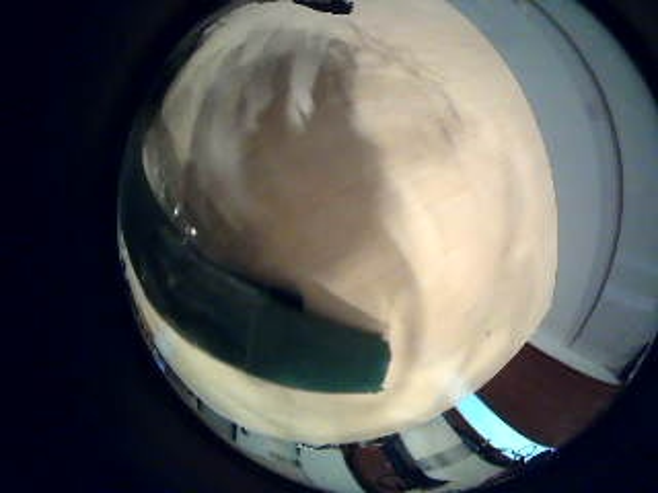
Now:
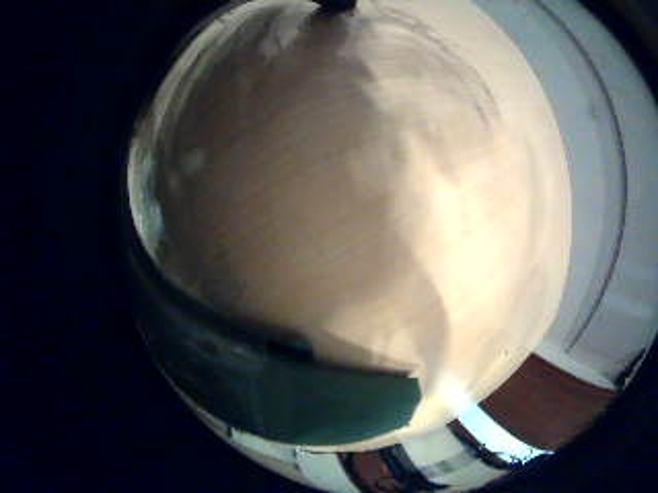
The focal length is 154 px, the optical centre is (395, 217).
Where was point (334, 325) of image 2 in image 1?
[321, 280]
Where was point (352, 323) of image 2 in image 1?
[337, 281]
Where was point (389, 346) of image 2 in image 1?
[368, 306]
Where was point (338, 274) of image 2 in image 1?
[325, 237]
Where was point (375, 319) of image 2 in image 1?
[354, 277]
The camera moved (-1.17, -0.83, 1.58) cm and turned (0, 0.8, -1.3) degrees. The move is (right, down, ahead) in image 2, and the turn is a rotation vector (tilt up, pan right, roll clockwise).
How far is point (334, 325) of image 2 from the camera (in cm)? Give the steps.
In image 1: (321, 280)
Lens distortion: too large to triangulate
Depth by eye ≈ 3.8 cm
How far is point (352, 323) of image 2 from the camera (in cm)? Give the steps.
In image 1: (337, 281)
Lens distortion: too large to triangulate
Depth by eye ≈ 4.0 cm
